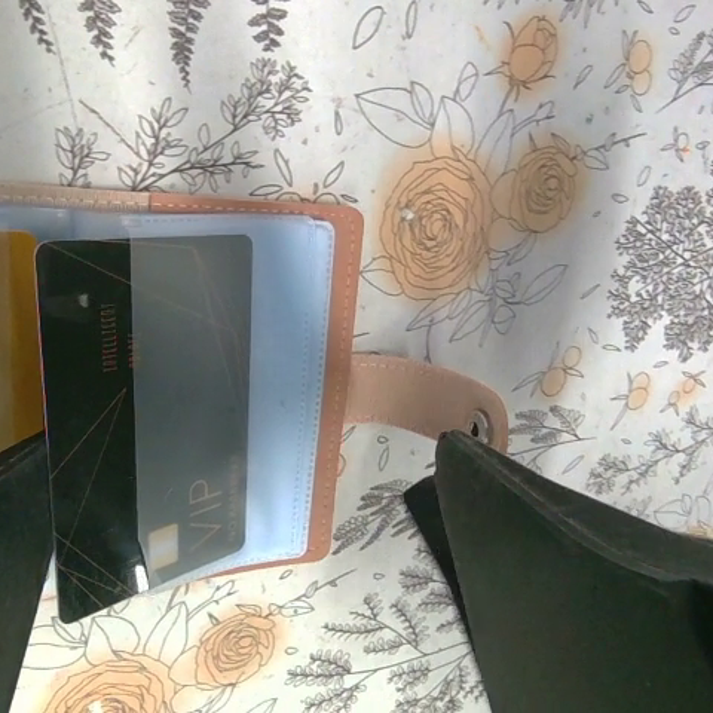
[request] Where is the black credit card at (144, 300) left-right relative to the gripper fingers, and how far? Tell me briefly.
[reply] I'd say 2.4 cm left.
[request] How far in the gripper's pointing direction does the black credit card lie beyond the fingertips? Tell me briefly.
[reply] It's 1.7 cm.
